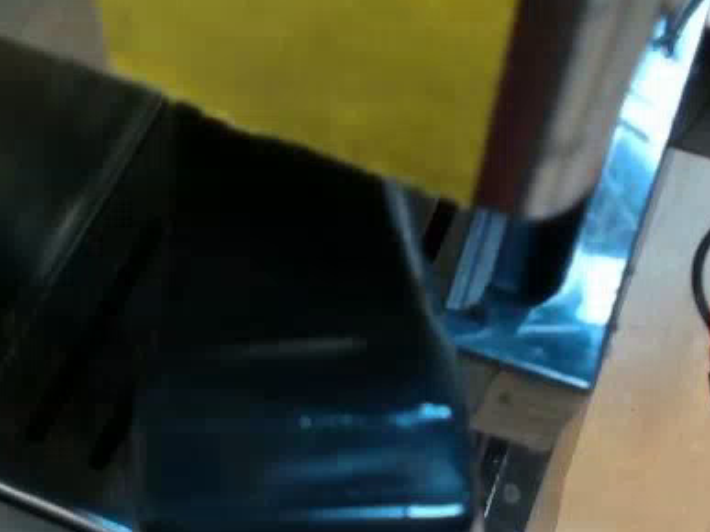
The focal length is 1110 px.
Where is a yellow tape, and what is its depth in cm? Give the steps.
Pixel: (342, 32)
Edge pixels: (110, 54), (503, 54)
Size in the image = 503 − 110 = 393 px
Actual size ≈ 2.4 cm
Distance from the camera = focal length × actual size / size in the image = 1110 × 2.4 / 393 = 6.8 cm
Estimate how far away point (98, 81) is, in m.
0.260
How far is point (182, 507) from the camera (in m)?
0.079
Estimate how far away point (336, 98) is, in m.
0.066
